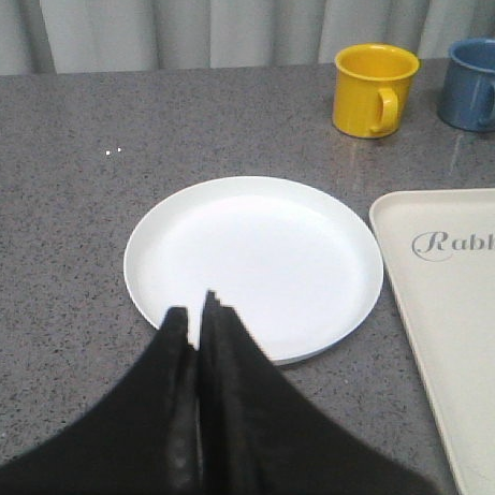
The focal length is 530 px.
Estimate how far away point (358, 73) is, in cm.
53.1
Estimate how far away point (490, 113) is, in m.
0.50
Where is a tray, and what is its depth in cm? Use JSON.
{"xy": [464, 252], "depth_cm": 39.5}
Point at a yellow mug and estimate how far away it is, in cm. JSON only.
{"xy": [378, 107], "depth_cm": 49.1}
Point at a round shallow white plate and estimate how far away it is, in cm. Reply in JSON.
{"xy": [282, 252], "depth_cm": 41.1}
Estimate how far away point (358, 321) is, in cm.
33.5
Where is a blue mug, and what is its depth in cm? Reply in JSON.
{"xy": [488, 70], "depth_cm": 47.6}
